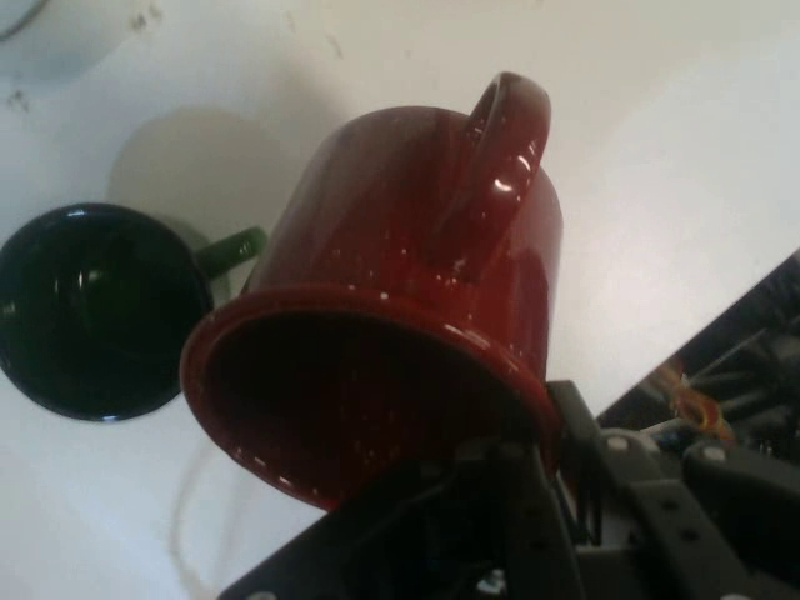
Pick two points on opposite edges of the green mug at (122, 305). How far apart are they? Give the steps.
Actual size ≈ 8.6 cm
Edges: (104, 420), (137, 211)
Size in pixels = sqrt((137 - 104)^2 + (420 - 211)^2) = 212 px
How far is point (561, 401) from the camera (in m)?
0.168
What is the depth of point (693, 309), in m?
0.401
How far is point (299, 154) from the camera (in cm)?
37.7
